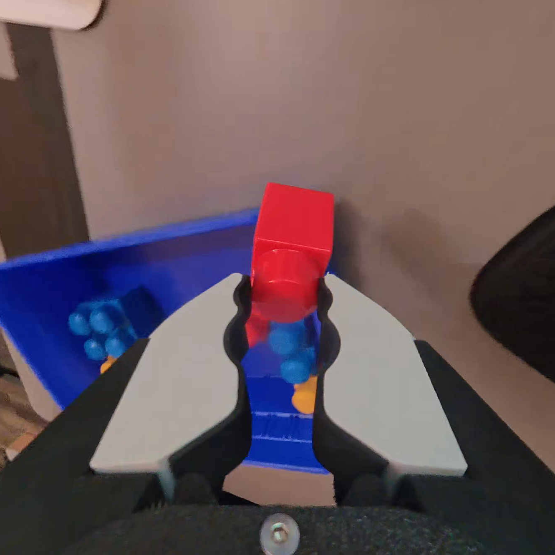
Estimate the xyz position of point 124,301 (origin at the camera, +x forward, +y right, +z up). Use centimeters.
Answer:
(34.7, -15.5, -2.7)

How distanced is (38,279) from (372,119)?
0.337 m

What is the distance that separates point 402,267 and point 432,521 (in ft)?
0.799

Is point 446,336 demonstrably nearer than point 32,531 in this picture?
No

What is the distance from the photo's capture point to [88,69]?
292mm

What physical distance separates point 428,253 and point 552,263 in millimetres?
78

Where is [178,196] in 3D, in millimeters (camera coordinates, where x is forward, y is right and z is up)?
(314, -89, 71)

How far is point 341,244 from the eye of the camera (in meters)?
0.284

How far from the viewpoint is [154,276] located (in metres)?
0.363

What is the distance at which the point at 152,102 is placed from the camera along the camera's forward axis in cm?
28.6

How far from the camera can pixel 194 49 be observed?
10.20 inches

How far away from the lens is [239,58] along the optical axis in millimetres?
252

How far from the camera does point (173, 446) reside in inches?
2.46

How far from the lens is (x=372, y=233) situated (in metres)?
0.271

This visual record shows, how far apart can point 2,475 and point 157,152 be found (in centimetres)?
28.8

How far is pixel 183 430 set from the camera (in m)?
0.066

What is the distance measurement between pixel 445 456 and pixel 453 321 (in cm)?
24.8

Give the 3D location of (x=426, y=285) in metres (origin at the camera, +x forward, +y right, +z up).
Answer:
(0.274, 0.123, -0.008)
